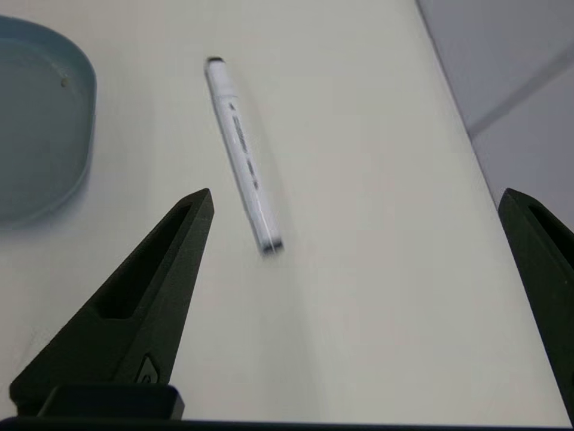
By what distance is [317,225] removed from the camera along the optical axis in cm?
26.2

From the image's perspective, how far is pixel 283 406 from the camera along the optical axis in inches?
8.19

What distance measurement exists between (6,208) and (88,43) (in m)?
0.120

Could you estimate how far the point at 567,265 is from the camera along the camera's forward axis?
0.086m

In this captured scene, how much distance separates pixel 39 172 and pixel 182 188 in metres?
0.075

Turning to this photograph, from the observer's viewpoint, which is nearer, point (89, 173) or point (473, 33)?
point (89, 173)

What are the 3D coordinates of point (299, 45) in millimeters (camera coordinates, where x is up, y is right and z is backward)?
(145, 12, -329)

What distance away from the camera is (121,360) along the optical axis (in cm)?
7.2

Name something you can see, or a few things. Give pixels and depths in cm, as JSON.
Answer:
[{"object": "marker", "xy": [243, 152], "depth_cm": 26.7}, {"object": "dish", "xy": [2, 132], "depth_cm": 22.7}]

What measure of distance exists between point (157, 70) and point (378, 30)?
0.733 ft

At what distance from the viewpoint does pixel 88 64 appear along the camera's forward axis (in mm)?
252

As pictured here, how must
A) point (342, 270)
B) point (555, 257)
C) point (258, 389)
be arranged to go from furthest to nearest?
1. point (342, 270)
2. point (258, 389)
3. point (555, 257)

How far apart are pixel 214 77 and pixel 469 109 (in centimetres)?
23.8

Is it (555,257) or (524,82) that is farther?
(524,82)

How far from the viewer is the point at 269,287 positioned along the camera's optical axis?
23.3 centimetres

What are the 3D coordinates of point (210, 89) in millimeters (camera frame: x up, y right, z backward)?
(91, -54, -283)

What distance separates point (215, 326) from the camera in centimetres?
21.5

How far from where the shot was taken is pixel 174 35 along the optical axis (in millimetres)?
289
